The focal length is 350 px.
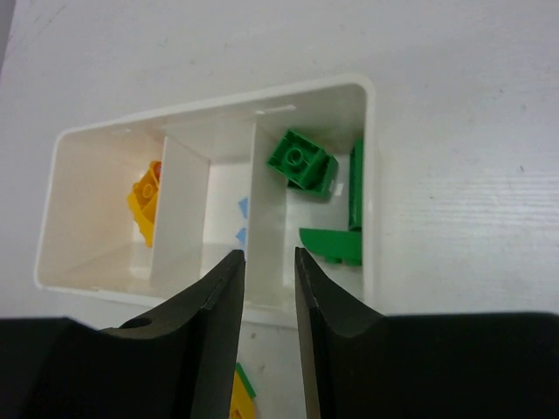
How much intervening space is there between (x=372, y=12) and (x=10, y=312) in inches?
21.97

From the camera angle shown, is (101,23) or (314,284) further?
(101,23)

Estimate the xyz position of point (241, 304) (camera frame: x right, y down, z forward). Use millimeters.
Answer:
(-15, 36, 133)

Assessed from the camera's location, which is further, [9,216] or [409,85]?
[9,216]

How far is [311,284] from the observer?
10.1cm

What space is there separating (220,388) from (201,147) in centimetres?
24.7

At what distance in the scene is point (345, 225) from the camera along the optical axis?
0.273 meters

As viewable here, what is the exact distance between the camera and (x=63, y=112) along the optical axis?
47.6 cm

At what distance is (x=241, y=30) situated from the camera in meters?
0.358

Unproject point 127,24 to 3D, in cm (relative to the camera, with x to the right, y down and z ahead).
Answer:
(-20.1, -24.5, 44.5)

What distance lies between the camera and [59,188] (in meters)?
0.310

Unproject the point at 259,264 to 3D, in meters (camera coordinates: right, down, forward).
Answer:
(-0.015, 0.038, 0.251)

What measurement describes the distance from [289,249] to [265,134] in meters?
0.096

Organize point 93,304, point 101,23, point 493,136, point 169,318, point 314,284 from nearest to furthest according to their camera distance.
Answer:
point 169,318
point 314,284
point 493,136
point 93,304
point 101,23

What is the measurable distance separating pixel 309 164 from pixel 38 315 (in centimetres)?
40.1

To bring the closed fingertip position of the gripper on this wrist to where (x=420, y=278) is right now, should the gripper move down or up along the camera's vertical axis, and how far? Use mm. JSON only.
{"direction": "down", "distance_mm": 28}

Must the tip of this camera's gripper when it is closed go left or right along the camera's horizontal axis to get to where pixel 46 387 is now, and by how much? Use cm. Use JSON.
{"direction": "left", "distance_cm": 1.6}

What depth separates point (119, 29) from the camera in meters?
0.451

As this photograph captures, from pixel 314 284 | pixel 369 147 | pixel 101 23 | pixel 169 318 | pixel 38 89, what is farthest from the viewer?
pixel 38 89

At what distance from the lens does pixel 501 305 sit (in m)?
0.224

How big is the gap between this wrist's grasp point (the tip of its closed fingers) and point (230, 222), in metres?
0.175

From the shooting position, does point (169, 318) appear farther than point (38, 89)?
No

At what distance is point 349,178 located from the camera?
0.273 metres

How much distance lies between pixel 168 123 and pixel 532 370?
273 millimetres

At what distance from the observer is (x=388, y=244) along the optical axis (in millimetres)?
261

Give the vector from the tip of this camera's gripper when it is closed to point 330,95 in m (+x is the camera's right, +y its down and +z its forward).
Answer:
(0.035, -0.090, 0.059)

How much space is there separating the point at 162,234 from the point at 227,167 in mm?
92
